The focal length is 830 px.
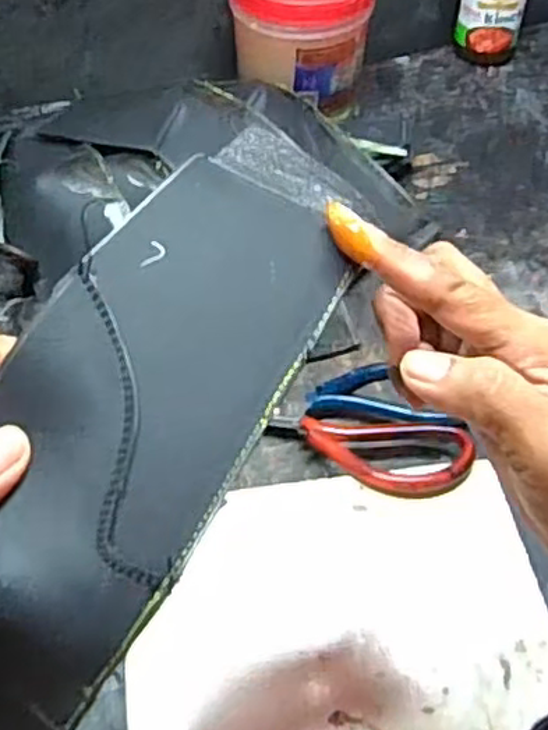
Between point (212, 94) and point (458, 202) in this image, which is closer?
point (212, 94)

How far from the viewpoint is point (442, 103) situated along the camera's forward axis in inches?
30.16

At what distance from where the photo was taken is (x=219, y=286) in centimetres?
28.0

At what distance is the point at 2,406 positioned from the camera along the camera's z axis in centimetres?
26.5

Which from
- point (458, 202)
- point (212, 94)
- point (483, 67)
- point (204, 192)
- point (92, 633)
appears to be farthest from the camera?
point (483, 67)

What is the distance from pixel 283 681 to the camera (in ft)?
1.462

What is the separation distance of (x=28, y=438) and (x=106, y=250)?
0.064 metres

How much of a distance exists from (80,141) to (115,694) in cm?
38.7

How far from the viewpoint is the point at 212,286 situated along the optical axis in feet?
0.915

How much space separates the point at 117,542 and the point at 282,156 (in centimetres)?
14.4

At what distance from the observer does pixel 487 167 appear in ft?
2.350

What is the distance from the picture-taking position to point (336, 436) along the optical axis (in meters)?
0.529

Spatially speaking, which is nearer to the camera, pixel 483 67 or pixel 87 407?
pixel 87 407

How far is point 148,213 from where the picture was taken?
0.275 m

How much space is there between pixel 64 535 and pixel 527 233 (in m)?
0.511

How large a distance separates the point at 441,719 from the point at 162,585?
0.772 feet

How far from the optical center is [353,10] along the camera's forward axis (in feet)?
2.075

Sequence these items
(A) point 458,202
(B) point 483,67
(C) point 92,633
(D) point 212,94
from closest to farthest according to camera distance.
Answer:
(C) point 92,633 < (D) point 212,94 < (A) point 458,202 < (B) point 483,67

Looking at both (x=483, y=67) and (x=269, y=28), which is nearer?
(x=269, y=28)

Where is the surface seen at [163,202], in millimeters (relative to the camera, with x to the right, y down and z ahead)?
(-38, -55, 277)

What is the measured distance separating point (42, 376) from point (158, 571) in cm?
6.9

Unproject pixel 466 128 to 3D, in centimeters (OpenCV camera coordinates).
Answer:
(17.8, -21.8, 74.5)

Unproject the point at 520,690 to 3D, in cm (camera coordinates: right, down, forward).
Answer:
(12.1, 15.6, 44.7)
